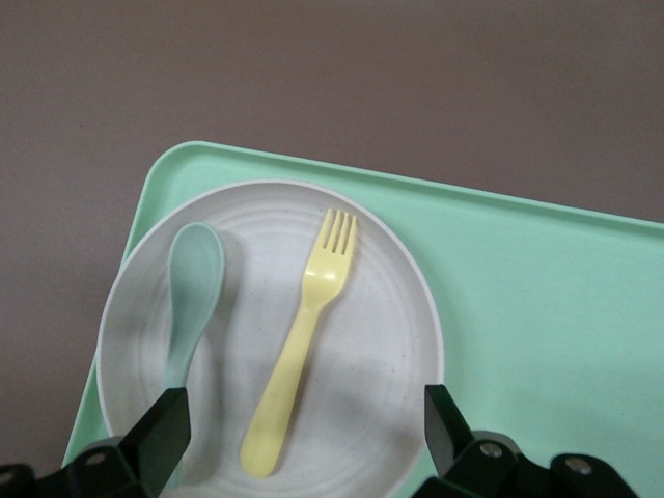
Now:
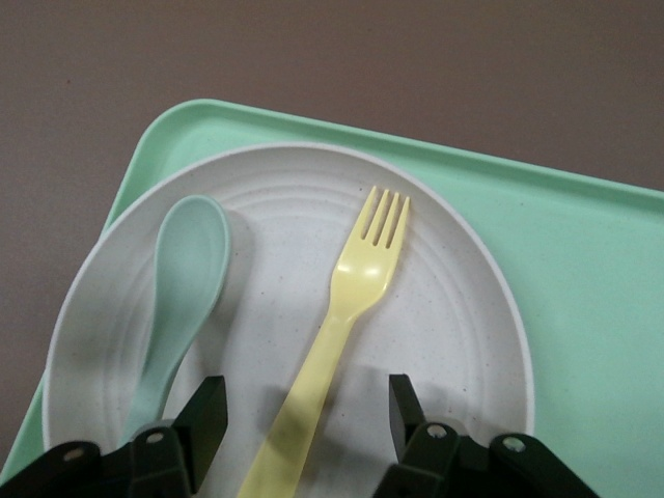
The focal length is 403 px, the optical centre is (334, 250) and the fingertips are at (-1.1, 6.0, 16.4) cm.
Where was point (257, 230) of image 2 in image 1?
[245, 244]
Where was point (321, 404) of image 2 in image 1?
[300, 372]
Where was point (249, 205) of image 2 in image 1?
[237, 226]
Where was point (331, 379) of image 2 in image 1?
[305, 355]
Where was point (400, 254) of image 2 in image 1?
[353, 258]
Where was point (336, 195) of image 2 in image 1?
[303, 215]
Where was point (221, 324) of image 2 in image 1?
[222, 317]
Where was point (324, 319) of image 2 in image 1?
[298, 310]
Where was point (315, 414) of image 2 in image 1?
[296, 380]
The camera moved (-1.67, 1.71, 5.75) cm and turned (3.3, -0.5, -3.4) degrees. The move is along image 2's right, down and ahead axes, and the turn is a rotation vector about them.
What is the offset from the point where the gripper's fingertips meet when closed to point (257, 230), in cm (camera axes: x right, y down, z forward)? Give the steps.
Same point in image 1: (245, 244)
Lens distortion: small
With the camera's turn undone = (245, 244) rotated by (-3.3, 0.5, 3.4) degrees = (248, 262)
Disparity in y = 262 - 230 = 32 px
Pixels from centre = 262 - 250 = 12 px
Depth = (focal length × move down - pixels from centre × move ahead) / disparity = (403 × 1.71 - 12 × 5.75) / 32 = (689.13 - 69) / 32 = 620.13 / 32 = 19.4 cm
Right of the camera = (x - centre x) × depth / focal length = (257 - 334) × 19.4 / 403 = -3.7 cm
Down from the camera = (y - centre y) × depth / focal length = (230 - 250) × 19.4 / 403 = -1.0 cm
From the fingertips = (right, down, depth) - fingertips = (-3.7, -1.0, 19.4) - (-1.1, 6.0, 16.4) = (-2.6, -7.0, 3.0) cm
If I closed now, would that point be between the fingertips? no
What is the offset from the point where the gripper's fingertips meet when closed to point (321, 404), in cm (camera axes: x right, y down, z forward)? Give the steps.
Same point in image 1: (300, 372)
Lens distortion: small
With the camera's turn undone = (300, 372) rotated by (-3.3, 0.5, 3.4) degrees = (295, 396)
Disparity in x = 295 - 321 = -26 px
Pixels from centre = 295 - 334 = -39 px
Depth = (focal length × move right - pixels from centre × move ahead) / disparity = (403 × (-1.67) - (-39) × 5.75) / (-26) = (-673.01 - (-224.25)) / (-26) = -448.76 / (-26) = 17.3 cm
Right of the camera = (x - centre x) × depth / focal length = (321 - 334) × 17.3 / 403 = -0.6 cm
Down from the camera = (y - centre y) × depth / focal length = (404 - 250) × 17.3 / 403 = 6.6 cm
From the fingertips = (right, down, depth) - fingertips = (-0.6, 6.6, 17.3) - (-1.1, 6.0, 16.4) = (0.5, 0.6, 0.9) cm
If I closed now, would that point be between the fingertips? maybe
